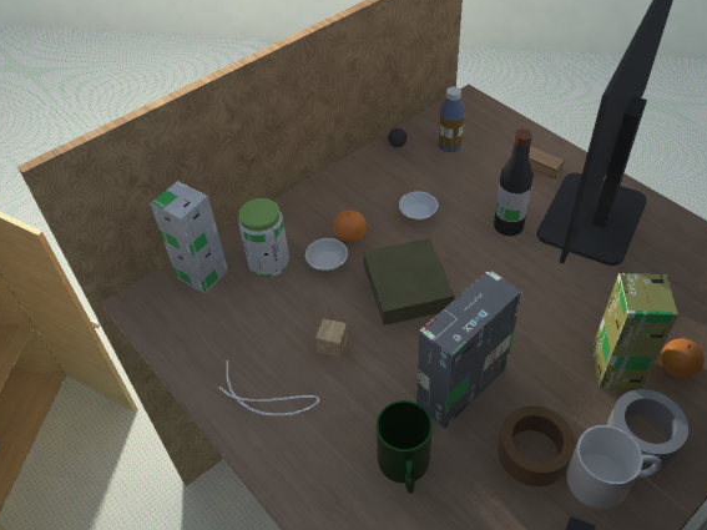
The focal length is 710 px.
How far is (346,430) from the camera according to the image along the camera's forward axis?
1.141 metres

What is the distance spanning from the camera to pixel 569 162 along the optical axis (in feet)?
5.029

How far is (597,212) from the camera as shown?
136.9cm

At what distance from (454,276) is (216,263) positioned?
0.446 m

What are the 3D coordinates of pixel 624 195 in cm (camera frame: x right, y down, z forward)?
(55.4, -14.3, 144.6)

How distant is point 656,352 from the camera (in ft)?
3.554

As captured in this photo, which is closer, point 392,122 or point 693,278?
point 693,278

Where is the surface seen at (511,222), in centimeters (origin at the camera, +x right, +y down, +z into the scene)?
(30.6, -8.2, 137.1)

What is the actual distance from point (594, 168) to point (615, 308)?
216mm

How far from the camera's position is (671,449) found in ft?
3.420

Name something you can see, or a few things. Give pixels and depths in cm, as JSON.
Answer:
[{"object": "monitor", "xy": [616, 109], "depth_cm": 106.5}, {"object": "mug", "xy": [404, 433], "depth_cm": 112.3}, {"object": "box", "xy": [407, 281], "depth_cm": 128.3}]

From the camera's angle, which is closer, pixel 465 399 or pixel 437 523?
pixel 437 523

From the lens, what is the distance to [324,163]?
1624mm

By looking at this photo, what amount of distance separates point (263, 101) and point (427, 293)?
1.634 ft

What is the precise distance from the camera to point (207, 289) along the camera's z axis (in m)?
1.340

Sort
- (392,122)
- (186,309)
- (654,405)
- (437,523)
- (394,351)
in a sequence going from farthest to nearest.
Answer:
1. (392,122)
2. (186,309)
3. (394,351)
4. (654,405)
5. (437,523)

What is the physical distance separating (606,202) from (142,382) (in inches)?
42.38

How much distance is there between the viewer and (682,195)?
8.852 ft
